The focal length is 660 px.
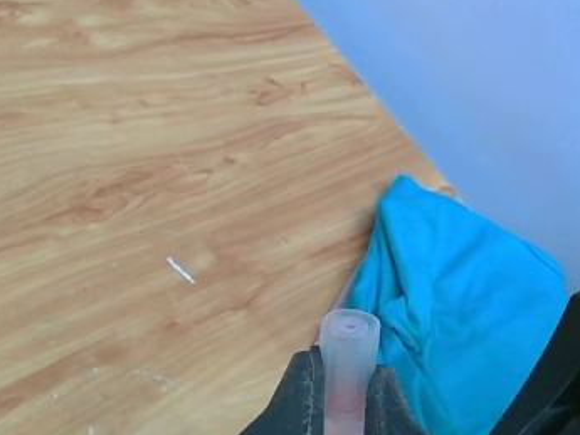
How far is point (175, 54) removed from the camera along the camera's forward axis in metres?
0.64

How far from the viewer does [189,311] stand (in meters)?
0.47

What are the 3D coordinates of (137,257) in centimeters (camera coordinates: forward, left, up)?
(47.3, 10.7, -2.9)

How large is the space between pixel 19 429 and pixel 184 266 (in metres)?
0.17

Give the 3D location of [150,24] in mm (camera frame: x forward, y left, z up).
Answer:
(646, 128, 177)

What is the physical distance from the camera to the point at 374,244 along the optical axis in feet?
1.89

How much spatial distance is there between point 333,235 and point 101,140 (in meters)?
0.21

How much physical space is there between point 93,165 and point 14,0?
17.0cm

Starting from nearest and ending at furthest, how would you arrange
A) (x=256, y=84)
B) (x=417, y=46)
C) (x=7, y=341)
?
(x=7, y=341)
(x=256, y=84)
(x=417, y=46)

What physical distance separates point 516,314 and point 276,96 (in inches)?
12.63

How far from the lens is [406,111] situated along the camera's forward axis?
2.732 ft

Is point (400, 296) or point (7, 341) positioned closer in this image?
point (7, 341)

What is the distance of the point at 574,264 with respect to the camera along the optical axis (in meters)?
0.74

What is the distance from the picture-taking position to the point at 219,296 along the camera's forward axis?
488 mm

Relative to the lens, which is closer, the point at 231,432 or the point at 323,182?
the point at 231,432

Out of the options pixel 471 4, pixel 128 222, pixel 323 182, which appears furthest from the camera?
pixel 471 4

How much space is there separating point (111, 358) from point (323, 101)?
15.61 inches

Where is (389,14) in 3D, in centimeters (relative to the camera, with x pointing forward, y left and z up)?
(81.6, -12.1, 24.4)

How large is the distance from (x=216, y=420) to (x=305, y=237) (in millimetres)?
198

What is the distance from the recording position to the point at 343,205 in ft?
2.06

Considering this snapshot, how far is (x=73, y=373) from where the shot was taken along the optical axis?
398mm

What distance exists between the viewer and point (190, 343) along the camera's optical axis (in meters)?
0.45

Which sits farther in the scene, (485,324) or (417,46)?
(417,46)
